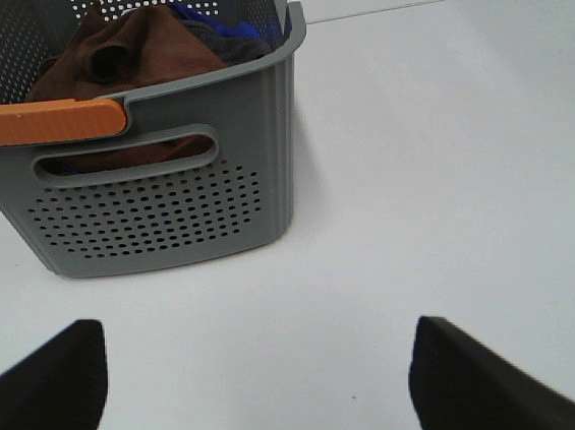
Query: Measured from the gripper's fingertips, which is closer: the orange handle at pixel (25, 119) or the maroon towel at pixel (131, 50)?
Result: The orange handle.
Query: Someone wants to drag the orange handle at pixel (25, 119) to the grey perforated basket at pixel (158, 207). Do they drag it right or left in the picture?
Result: Right.
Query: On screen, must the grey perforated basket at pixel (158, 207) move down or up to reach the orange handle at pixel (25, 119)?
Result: Up.
